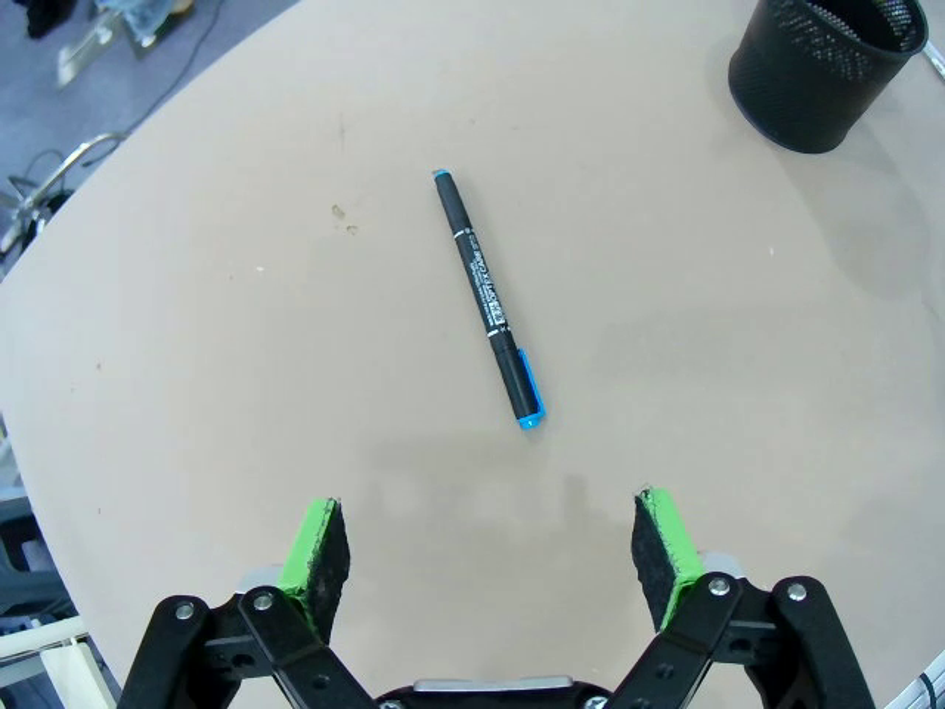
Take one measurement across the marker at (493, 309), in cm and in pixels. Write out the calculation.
True size ≈ 13.3 cm
Edges: (445, 169), (535, 428)
Apparent size = sqrt((535 - 445)^2 + (428 - 169)^2) = 274 px
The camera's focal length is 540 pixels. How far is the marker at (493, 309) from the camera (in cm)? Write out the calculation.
Distance from the camera = focal length * true size / apparent size = 540 * 13.3 / 274 = 26.2 cm
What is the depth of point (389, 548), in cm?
24.9
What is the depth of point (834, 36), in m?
0.151
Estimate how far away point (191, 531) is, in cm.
26.7
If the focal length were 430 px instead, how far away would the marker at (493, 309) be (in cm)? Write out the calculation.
Distance from the camera = focal length * true size / apparent size = 430 * 13.3 / 274 = 20.9 cm
